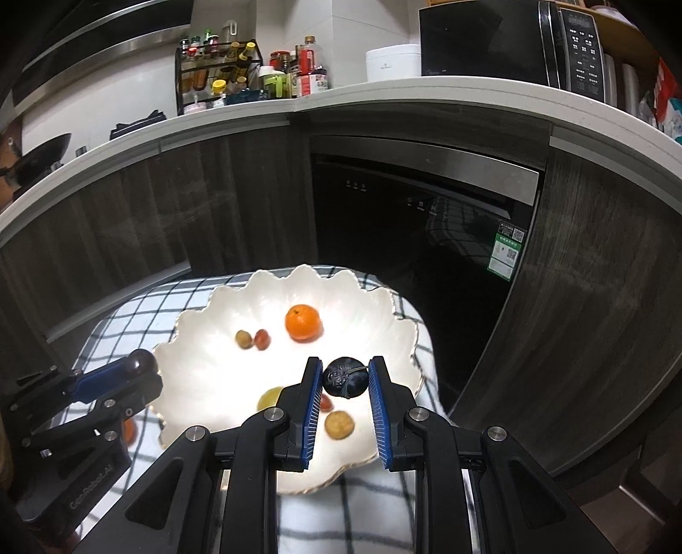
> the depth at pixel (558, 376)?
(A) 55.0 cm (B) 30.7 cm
B
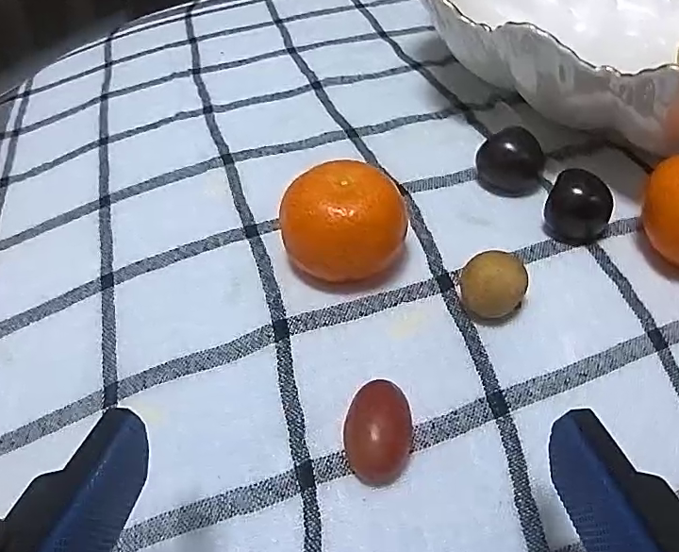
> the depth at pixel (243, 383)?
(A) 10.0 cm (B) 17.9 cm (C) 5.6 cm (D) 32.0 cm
B
